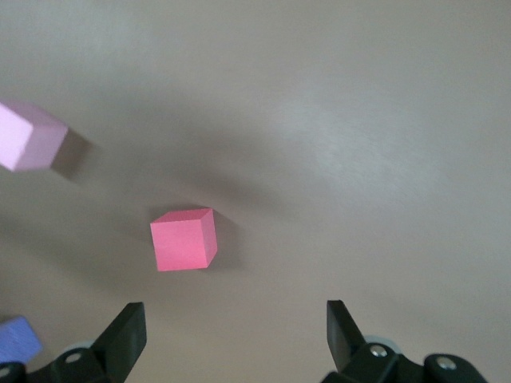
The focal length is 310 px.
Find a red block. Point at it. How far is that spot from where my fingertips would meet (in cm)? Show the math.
Where the fingertips would meet: pixel (237, 305), depth: about 16.4 cm
Red block: pixel (184, 238), depth: about 34.6 cm
Forward = object depth - fingertip depth = 34.6 - 16.4 = 18.2 cm
Right of the fingertips: about -7.1 cm
Down from the fingertips: about -0.8 cm
Straight-line distance = sqrt(forward^2 + right^2 + down^2) = sqrt(18.2^2 + (-7.1)^2 + (-0.8)^2) = 19.6 cm
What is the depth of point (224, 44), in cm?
36.5
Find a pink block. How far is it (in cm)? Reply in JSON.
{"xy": [31, 136], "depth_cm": 35.0}
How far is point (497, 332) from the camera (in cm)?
39.9
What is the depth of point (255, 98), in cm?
37.4
